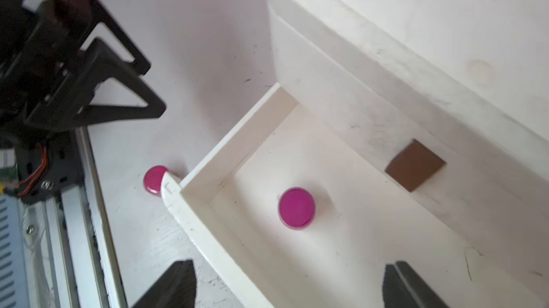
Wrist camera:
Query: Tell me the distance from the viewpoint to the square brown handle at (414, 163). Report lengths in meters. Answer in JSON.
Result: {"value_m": 0.164}
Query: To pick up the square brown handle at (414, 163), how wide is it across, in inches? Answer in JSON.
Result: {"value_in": 0.9}
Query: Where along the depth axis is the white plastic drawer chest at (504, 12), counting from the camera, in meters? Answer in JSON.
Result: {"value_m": 0.155}
